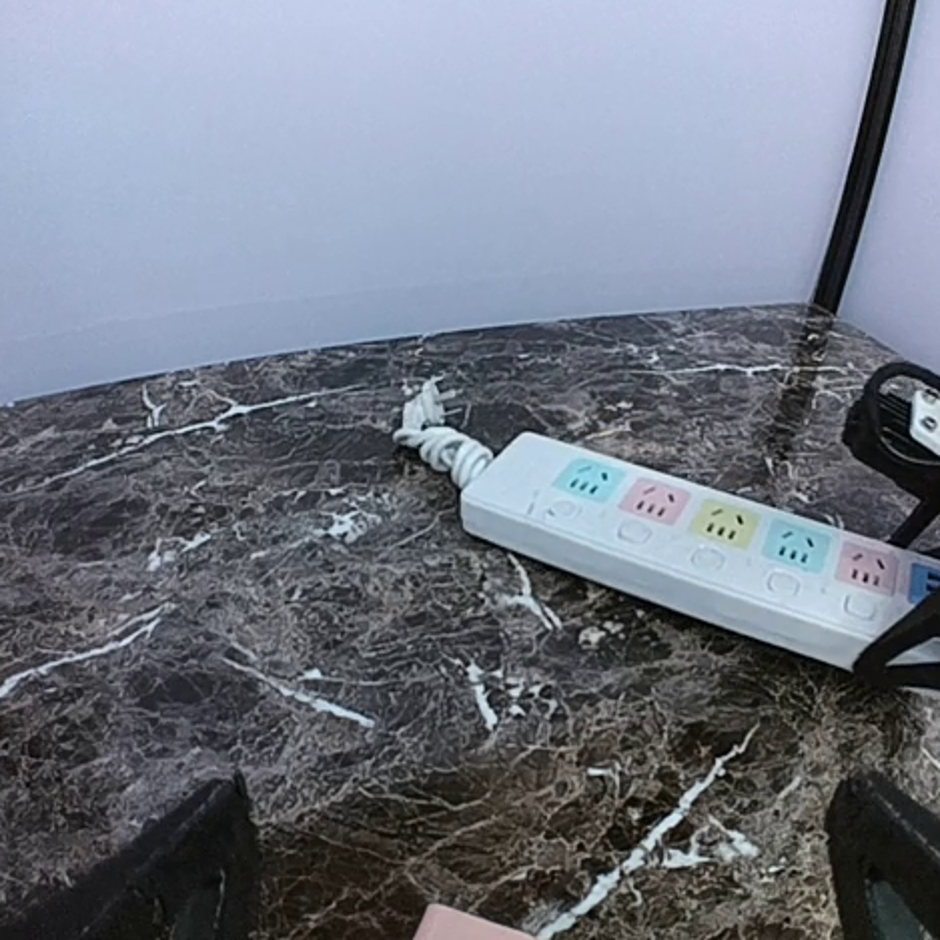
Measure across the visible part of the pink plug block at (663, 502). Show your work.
Actual size ≈ 3.3 cm
Edges: (627, 491), (683, 509)
Apparent size = √((683 - 627)² + (509 - 491)²) = 59 px
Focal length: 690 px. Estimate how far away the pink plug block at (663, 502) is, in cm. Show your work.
Distance = focal length × actual size / apparent size = 690 × 3.3 / 59 = 38.6 cm
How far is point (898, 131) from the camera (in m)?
0.777
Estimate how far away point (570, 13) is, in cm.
54.7
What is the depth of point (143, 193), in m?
0.463
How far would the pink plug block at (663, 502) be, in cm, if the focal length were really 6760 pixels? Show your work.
Distance = focal length × actual size / apparent size = 6760 × 3.3 / 59 = 378.1 cm
